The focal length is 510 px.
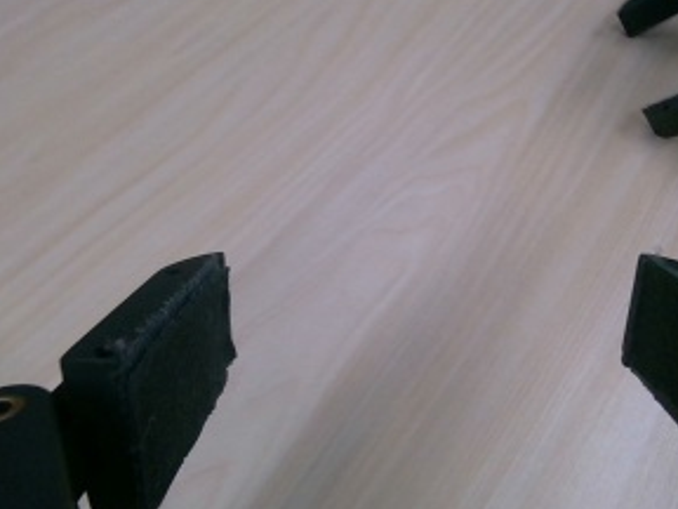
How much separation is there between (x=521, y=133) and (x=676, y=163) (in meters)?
0.085

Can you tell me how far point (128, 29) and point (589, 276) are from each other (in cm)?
30.6

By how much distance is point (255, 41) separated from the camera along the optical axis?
0.317 metres

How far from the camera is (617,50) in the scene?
0.986 ft

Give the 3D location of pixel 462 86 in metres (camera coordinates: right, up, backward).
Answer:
(0.072, 0.098, -0.291)

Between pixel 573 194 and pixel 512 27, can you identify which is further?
pixel 512 27

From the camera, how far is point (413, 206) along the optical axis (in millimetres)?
255

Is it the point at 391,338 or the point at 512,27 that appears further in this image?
the point at 512,27

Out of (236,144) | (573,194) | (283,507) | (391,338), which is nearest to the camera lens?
(283,507)

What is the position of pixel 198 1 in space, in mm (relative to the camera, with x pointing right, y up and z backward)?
(-90, 164, -336)

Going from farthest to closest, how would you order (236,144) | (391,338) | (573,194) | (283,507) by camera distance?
1. (236,144)
2. (573,194)
3. (391,338)
4. (283,507)

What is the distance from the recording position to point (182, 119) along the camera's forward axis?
0.289 meters

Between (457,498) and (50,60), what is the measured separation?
325mm

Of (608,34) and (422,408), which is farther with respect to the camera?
(608,34)

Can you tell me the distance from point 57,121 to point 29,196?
5.0 cm

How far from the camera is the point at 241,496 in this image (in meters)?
0.199

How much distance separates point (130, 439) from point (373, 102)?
0.252m

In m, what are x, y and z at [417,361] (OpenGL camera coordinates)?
(0.034, -0.046, -0.218)

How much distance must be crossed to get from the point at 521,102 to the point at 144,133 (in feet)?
0.689

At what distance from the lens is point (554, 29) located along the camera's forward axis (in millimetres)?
311

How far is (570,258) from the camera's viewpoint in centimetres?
23.6

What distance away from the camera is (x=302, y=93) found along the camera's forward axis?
0.294 meters

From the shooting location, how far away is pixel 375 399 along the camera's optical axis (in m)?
0.212
